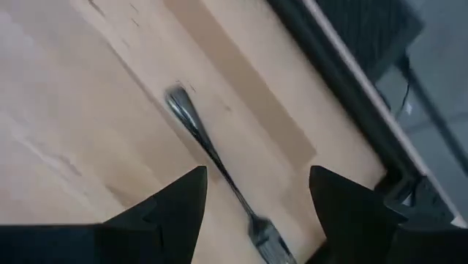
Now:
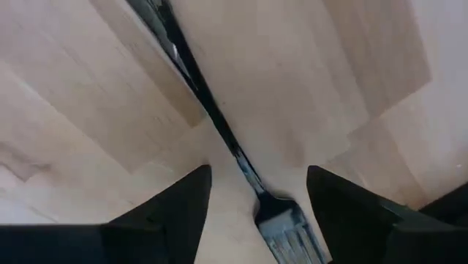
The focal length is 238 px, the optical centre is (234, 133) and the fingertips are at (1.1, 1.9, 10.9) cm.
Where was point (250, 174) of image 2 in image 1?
[244, 203]
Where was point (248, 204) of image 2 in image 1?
[243, 223]
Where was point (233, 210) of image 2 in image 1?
[231, 227]
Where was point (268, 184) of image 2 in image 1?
[254, 210]
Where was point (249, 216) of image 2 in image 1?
[246, 231]
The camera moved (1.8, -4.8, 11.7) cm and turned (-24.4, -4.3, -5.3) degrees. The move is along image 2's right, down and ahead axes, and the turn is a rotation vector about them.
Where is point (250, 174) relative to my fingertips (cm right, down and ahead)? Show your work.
Match in image 1: (244, 203)
Lens distortion: small
Corrected for the turn = (244, 203) rotated by (24.4, 4.3, 5.3) degrees = (260, 101)
Parallax in y = 101 - 174 = -73 px
Pixels from centre = 101 - 133 = -32 px
Depth = (focal length * move down - pixels from centre * move ahead) / parallax = (238 * (-4.8) - (-32) * 11.7) / (-73) = (-1142.4 - (-374.4)) / (-73) = -768 / (-73) = 10.5 cm
Right of the camera = (x - centre x) * depth / focal length = (250 - 234) * 10.5 / 238 = 0.7 cm
Down from the camera = (y - centre y) * depth / focal length = (174 - 133) * 10.5 / 238 = 1.8 cm
Offset = (right, down, depth) - fingertips = (0.7, 1.8, 10.5) - (1.1, 1.9, 10.9) = (-0.4, -0.1, -0.4) cm
Between the fingers? yes
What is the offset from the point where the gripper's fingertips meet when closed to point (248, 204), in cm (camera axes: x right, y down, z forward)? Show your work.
Match in image 1: (243, 223)
Lens distortion: small
Corrected for the turn = (243, 223) rotated by (24.4, 4.3, 5.3) degrees = (257, 119)
Parallax in y = 119 - 204 = -85 px
Pixels from centre = 119 - 133 = -14 px
Depth = (focal length * move down - pixels from centre * move ahead) / parallax = (238 * (-4.8) - (-14) * 11.7) / (-85) = (-1142.4 - (-163.8)) / (-85) = -978.6 / (-85) = 11.5 cm
Right of the camera = (x - centre x) * depth / focal length = (248 - 234) * 11.5 / 238 = 0.7 cm
Down from the camera = (y - centre y) * depth / focal length = (204 - 133) * 11.5 / 238 = 3.4 cm
Offset = (right, down, depth) - fingertips = (0.7, 3.4, 11.5) - (1.1, 1.9, 10.9) = (-0.4, 1.5, 0.6) cm
Between the fingers? maybe
